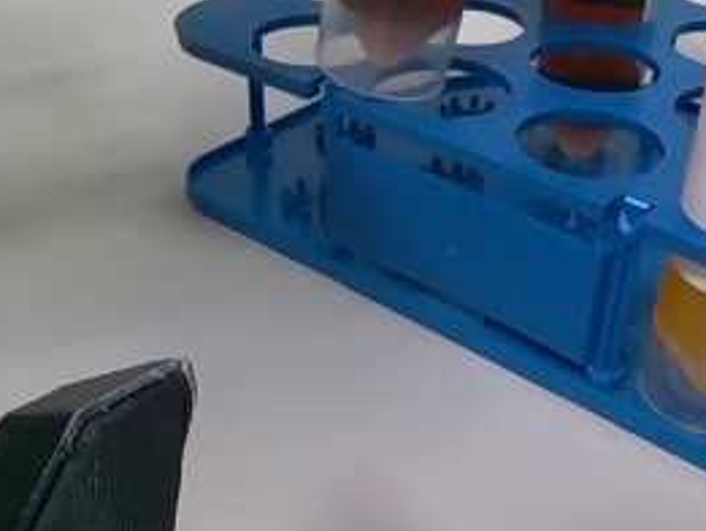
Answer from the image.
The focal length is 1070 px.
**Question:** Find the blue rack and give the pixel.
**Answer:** (x=469, y=228)

